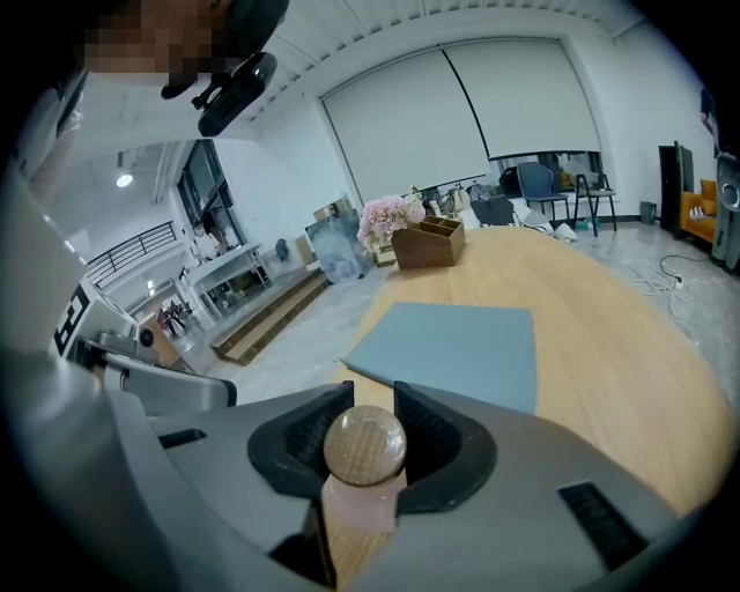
the depth at the round cork stopper? Reply in plain English. About 6.9 cm from the camera.
What's the depth of the spot at pixel (397, 232) in this frame? Reply in plain English. 44.1 cm, roughly.
How far do you reckon the spot at pixel (362, 229) is from the spot at pixel (239, 157)? Reply in plain English. Best guess: 389.6 cm.
Give the pixel coordinates of the wooden box. (430, 244)
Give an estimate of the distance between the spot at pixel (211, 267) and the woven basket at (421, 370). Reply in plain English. I don't see any woven basket in this image.
